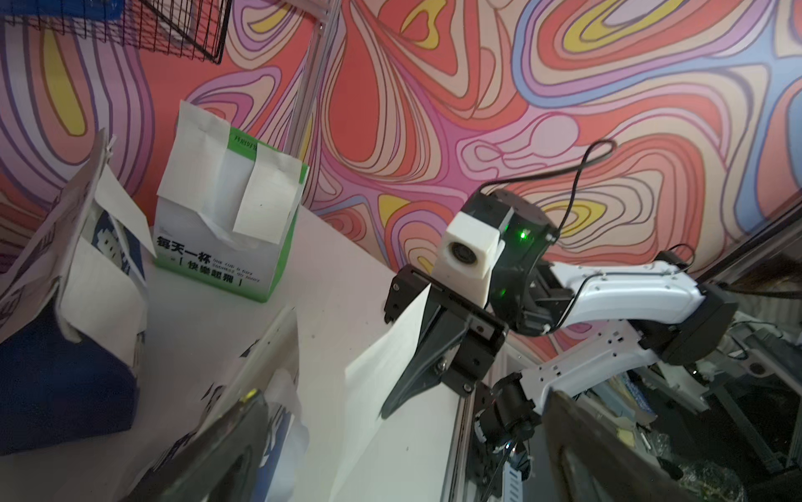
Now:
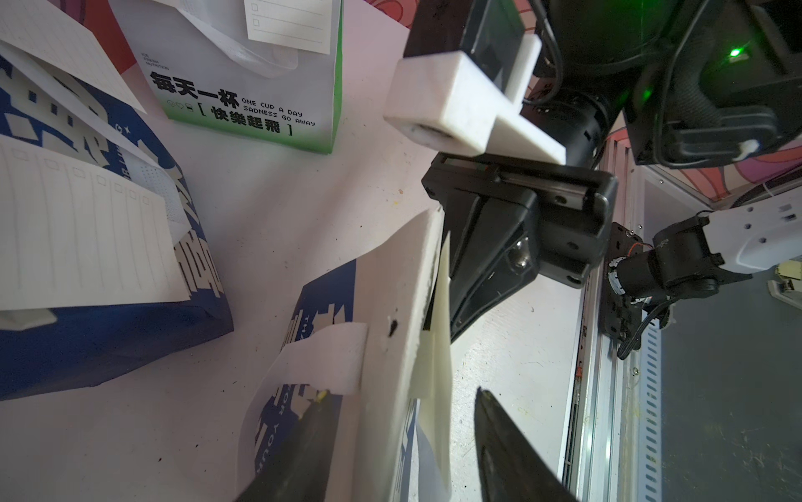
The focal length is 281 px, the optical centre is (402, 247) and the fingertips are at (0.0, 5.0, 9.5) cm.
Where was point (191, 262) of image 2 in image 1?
[134, 353]
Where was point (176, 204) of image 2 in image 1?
[145, 310]
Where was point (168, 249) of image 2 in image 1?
[136, 331]
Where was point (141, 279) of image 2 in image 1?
[119, 341]
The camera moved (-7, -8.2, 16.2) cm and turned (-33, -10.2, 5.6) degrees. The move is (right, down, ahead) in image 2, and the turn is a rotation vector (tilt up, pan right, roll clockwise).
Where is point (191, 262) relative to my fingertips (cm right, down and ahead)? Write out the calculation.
In image 1: (134, 353)
Lens distortion: small, but non-square pixels can throw off triangulation
Estimated depth ≈ 24.0 cm
Right of the camera = (x - centre x) * depth / focal length = (191 - 402) * 24.0 / 281 = -18.0 cm
Down from the camera = (y - centre y) * depth / focal length = (262 - 247) * 24.0 / 281 = 1.3 cm
Offset = (right, down, depth) - fingertips = (-18.0, 1.3, 24.0) - (0.0, 5.0, 9.5) = (-18.0, -3.7, 14.5) cm
Between the fingers? no
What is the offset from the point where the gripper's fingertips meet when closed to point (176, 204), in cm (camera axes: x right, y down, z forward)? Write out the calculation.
In image 1: (145, 310)
Lens distortion: small
With the camera's turn undone = (145, 310) rotated by (33, 10.2, -5.6) degrees = (220, 166)
Shift in x = 220 - 176 = 44 px
Pixels from centre = 220 - 402 = -182 px
Depth = (focal length * move right - pixels from centre * move ahead) / shift = (281 * (-7) - (-182) * 16.2) / 44 = (-1967 - (-2948.4)) / 44 = 981.4 / 44 = 22.3 cm
Right of the camera ≈ -18.0 cm
Down from the camera ≈ -3.2 cm
Offset = (right, down, depth) - fingertips = (-18.0, -3.2, 22.3) - (0.0, 5.0, 9.5) = (-18.0, -8.2, 12.8) cm
Between the fingers? no
